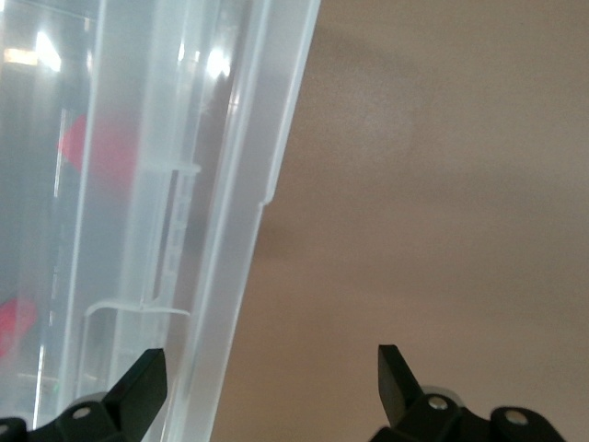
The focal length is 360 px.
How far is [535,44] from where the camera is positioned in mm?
303

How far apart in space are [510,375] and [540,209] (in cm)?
19.8

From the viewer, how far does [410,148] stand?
31.4cm

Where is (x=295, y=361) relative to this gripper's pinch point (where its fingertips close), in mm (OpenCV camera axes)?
(10, 82, 198)

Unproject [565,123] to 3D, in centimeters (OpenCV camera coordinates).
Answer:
(24.9, -9.2, 32.7)

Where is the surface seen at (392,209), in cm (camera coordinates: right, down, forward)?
(8.8, -1.2, 32.9)

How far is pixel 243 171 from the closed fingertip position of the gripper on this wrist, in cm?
11.1

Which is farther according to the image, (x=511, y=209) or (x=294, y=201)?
(x=511, y=209)

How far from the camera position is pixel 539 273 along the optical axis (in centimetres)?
37.2

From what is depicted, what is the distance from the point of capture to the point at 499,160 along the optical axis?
0.33m

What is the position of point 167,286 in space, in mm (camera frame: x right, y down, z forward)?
(-104, 52, 285)

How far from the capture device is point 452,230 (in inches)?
13.52

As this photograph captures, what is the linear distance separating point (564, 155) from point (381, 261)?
202mm

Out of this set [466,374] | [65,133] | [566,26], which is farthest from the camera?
[466,374]

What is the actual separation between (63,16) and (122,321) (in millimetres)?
233

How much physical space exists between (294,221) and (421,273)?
0.14 metres

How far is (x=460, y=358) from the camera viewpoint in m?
0.39

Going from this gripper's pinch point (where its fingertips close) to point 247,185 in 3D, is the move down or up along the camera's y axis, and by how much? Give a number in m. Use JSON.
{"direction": "up", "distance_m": 0.083}

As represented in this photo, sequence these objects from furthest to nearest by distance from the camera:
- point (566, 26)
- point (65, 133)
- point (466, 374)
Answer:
1. point (466, 374)
2. point (566, 26)
3. point (65, 133)

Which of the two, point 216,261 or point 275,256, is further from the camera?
point 275,256

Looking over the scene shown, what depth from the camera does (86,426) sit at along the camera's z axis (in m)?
0.10

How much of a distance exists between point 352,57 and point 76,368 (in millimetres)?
345

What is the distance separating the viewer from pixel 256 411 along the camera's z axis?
372mm

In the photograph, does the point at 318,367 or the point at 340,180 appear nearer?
the point at 340,180

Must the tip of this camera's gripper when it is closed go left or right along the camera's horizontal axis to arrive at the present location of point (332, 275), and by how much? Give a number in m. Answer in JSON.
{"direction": "right", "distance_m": 0.045}

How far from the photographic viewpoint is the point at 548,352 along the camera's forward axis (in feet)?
1.33

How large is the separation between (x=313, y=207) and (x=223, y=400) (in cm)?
21.9
